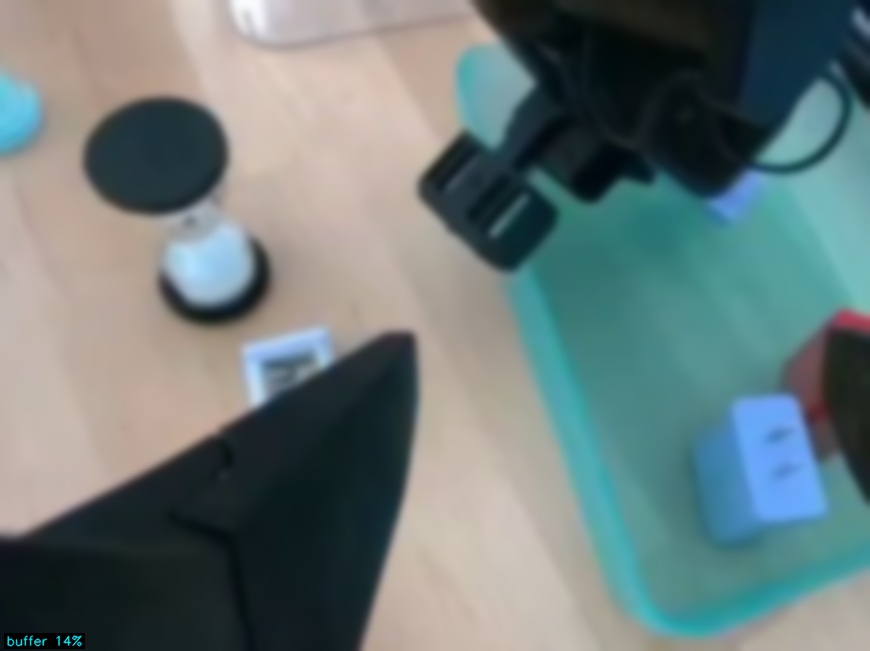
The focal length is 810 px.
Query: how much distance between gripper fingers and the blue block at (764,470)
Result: Around 21.0cm.
